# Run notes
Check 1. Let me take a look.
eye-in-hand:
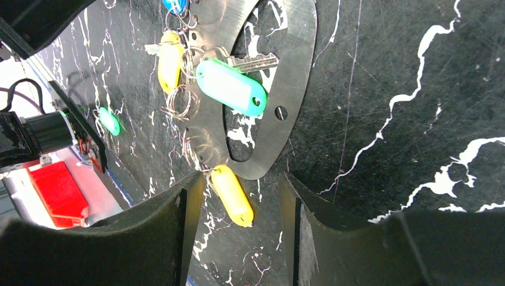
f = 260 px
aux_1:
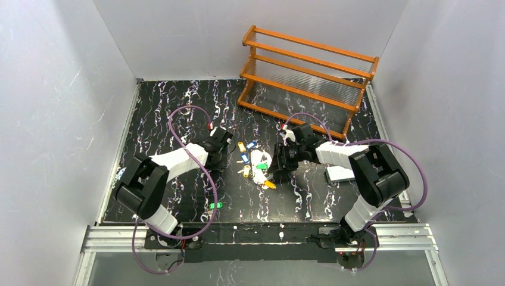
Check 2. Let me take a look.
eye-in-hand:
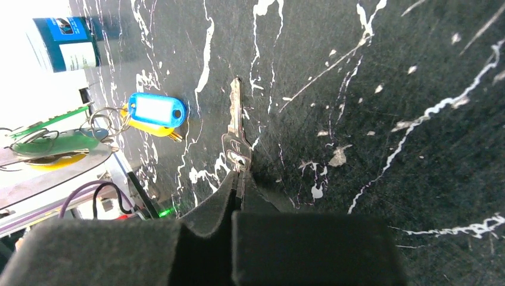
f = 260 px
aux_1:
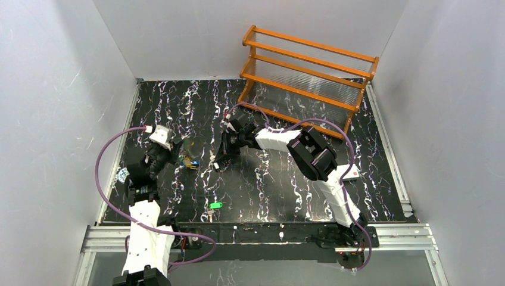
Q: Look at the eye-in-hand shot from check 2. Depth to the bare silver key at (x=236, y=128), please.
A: Maybe 5.7 inches.
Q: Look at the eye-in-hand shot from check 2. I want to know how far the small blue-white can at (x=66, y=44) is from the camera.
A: Depth: 12.2 inches.
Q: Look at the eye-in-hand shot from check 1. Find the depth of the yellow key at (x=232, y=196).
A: Roughly 7.4 inches from the viewpoint.
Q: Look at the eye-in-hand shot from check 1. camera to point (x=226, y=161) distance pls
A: 7.3 inches or so.
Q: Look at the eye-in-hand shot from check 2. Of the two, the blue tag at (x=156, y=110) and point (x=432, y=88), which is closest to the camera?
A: Point (x=432, y=88) is nearer the lens.
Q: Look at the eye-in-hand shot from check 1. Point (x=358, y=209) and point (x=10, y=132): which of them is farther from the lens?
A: I'd go with point (x=10, y=132).
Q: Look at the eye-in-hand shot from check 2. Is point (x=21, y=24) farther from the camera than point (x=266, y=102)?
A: Yep.
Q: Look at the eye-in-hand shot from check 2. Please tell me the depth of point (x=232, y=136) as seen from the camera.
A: Approximately 5.9 inches.
